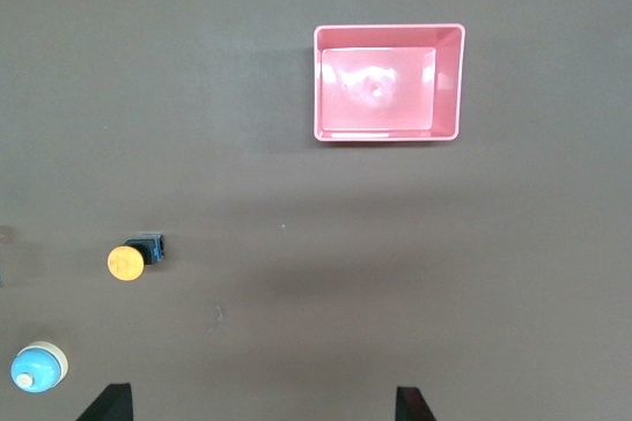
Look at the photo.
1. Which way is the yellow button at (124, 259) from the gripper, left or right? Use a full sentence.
Compared with the jaws, the yellow button at (124, 259) is off to the left.
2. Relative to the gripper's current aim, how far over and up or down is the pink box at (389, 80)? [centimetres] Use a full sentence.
In the wrist camera view, aligning the jaws with the pink box at (389, 80) takes a move of 11.7 cm to the right and 19.3 cm up.
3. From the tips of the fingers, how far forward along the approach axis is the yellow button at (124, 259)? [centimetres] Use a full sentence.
For the fingertips to be even with the yellow button at (124, 259), the arm must advance 31.8 cm.
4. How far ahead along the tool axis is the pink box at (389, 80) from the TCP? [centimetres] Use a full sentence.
The approach-axis offset between the TCP and the pink box at (389, 80) is 36.1 cm.
